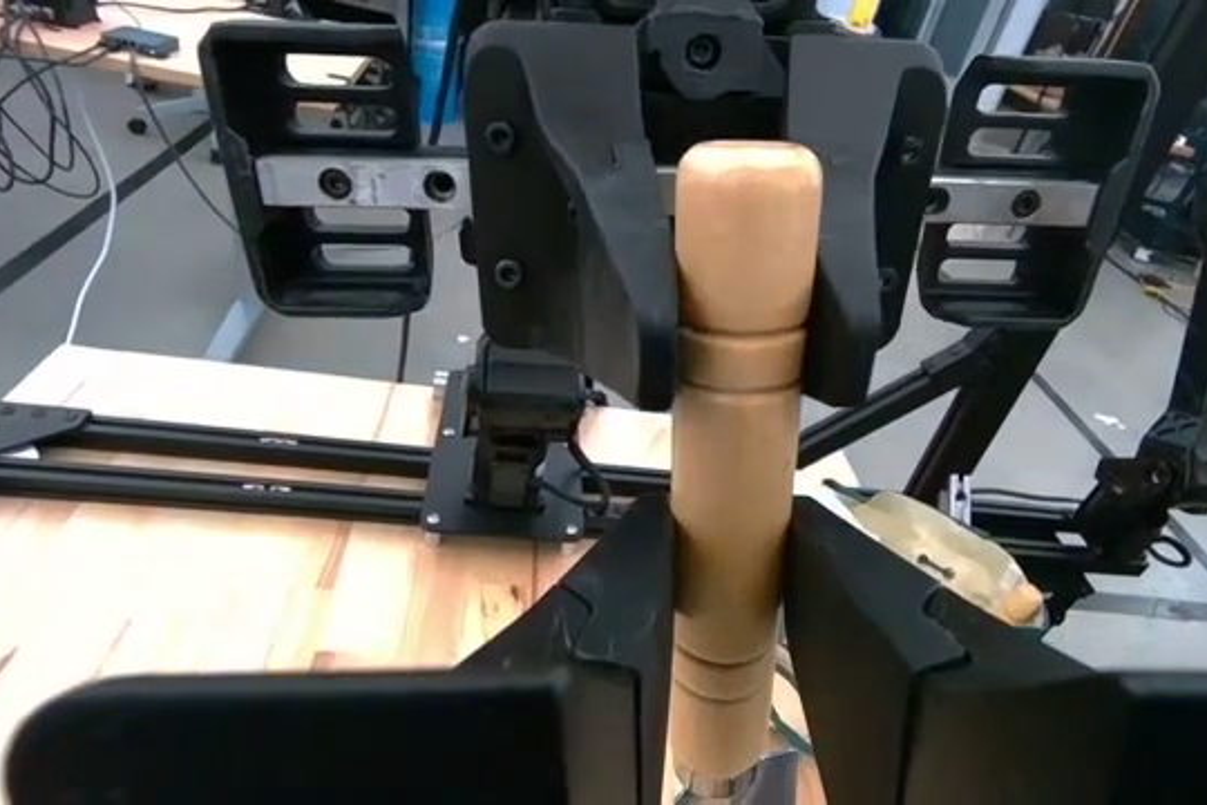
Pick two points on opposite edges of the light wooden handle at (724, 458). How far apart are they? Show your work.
True size ≈ 1.6 cm
Edge pixels: (673, 455), (793, 463)
Size in the image = √((793 - 673)² + (463 - 455)²) = 120 px
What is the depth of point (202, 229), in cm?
243.5
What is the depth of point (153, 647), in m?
0.442
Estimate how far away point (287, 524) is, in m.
0.541
